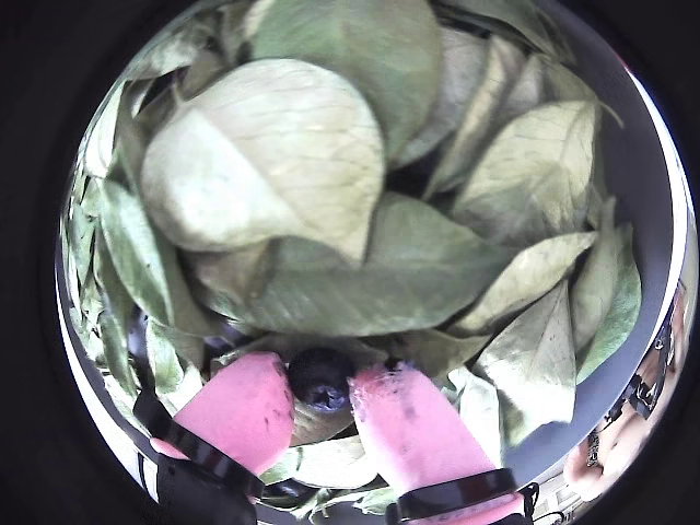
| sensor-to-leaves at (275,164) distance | 9.4 centimetres. |
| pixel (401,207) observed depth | 10.1 centimetres. |
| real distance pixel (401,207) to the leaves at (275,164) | 3.5 centimetres. |
